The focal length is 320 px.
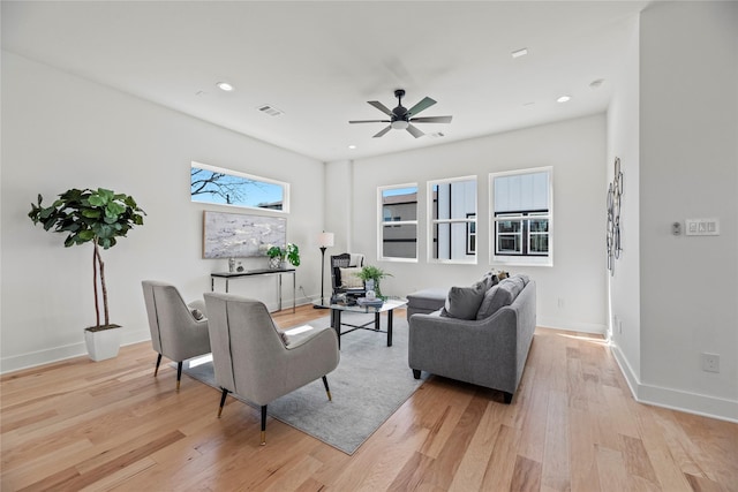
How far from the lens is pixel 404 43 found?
9.17 ft

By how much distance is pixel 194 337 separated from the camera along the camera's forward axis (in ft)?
8.92

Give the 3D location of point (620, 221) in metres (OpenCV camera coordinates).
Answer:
(2.48, -0.24, 3.11)

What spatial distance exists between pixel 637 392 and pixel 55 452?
4.01m

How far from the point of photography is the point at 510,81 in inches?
136

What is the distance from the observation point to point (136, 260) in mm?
3922

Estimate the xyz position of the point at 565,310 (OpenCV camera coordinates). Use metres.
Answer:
(2.86, 0.94, 4.59)

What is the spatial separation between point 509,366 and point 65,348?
441cm

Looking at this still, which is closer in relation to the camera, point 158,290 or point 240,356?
point 240,356

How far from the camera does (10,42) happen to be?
2.85 meters

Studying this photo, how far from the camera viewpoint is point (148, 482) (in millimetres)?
1632

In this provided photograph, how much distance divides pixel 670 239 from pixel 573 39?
185 centimetres

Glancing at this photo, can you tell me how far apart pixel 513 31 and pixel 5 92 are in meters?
4.70

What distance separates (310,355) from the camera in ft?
7.30

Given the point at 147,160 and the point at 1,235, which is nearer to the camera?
the point at 1,235

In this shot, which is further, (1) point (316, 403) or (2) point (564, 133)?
(2) point (564, 133)

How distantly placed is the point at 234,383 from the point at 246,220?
359cm

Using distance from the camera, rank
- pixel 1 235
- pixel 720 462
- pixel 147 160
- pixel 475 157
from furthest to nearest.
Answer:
pixel 475 157
pixel 147 160
pixel 1 235
pixel 720 462

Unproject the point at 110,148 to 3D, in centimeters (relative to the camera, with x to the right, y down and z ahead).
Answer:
(-304, -115, 370)

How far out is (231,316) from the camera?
6.59 ft

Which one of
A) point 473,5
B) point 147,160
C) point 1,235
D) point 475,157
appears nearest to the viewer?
point 473,5

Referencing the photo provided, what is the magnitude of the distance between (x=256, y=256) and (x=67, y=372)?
275 centimetres

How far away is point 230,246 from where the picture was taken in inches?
196
